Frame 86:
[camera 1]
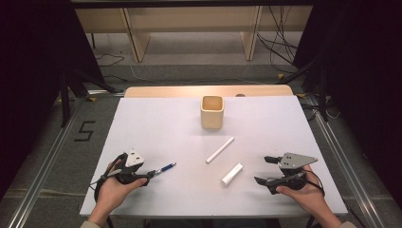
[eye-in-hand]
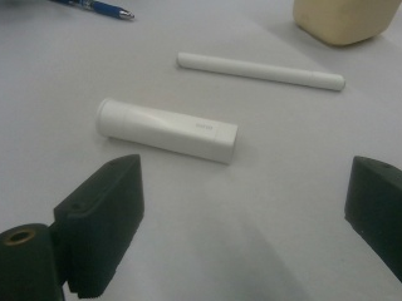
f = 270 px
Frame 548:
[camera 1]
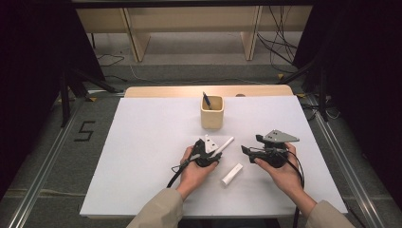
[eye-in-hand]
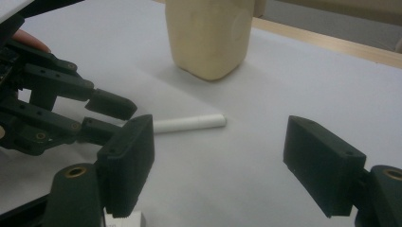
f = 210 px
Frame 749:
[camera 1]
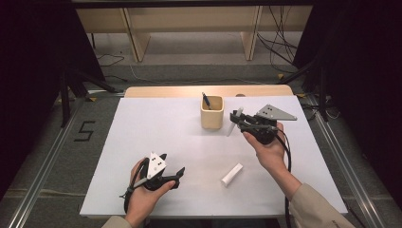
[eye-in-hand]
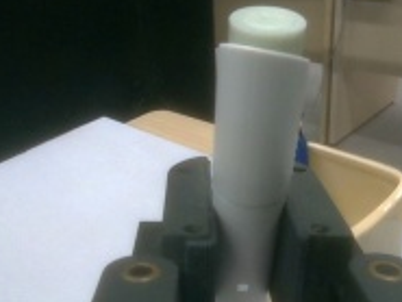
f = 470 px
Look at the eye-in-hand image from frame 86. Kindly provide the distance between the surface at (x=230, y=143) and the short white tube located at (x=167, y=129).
4.0 centimeters
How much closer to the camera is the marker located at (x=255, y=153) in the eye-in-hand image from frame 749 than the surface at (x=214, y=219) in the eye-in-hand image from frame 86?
7.7 centimeters
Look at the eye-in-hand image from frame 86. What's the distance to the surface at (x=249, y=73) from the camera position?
23.9 centimeters
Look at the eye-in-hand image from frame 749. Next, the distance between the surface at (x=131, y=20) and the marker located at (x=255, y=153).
141.8 centimeters
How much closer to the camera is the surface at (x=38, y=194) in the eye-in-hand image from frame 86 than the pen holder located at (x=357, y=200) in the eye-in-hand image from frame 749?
10.7 centimeters
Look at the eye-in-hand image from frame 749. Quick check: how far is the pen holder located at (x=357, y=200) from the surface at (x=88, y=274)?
21.3 centimeters
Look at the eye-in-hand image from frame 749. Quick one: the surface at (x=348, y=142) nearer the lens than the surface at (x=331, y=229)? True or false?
False
